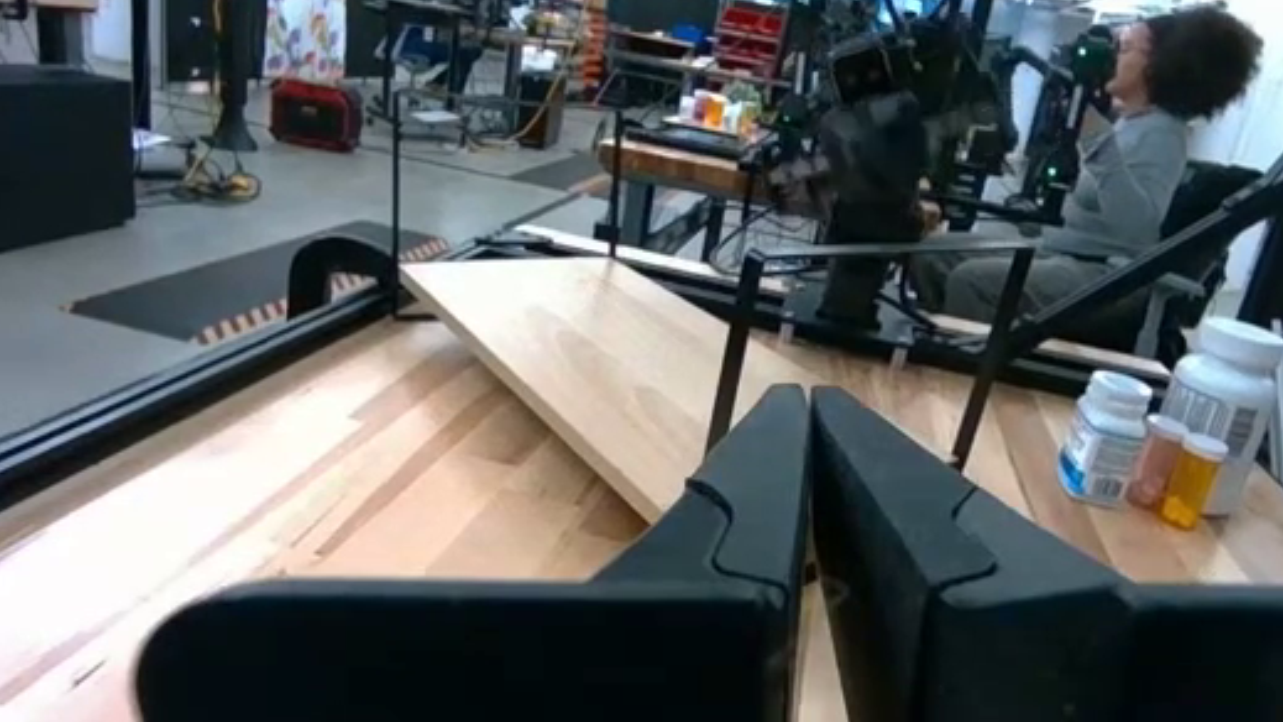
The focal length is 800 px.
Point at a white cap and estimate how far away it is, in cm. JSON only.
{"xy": [1232, 339], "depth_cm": 54.0}
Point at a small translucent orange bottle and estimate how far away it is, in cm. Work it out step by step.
Pixel: (1205, 451)
Opposite edges: (1172, 525), (1209, 438)
Size in pixels = √((1209 - 1172)² + (525 - 438)²) = 95 px
Real size ≈ 6.6 cm
Depth = focal length · real size / size in pixels = 800 · 6.6 / 95 = 55.6 cm
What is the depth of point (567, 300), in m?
0.62
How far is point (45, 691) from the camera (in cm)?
27.1
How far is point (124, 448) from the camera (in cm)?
41.7
